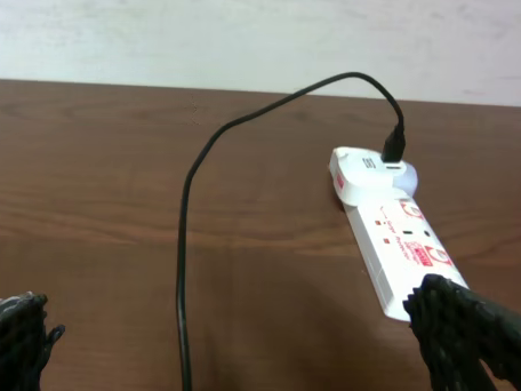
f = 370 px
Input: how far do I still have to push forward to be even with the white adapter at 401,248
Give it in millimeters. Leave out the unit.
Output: 166
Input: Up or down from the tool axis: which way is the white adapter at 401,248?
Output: down
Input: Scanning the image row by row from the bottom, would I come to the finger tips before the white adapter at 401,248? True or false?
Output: true
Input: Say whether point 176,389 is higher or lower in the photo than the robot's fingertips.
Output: lower
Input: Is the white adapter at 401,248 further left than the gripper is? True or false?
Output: false
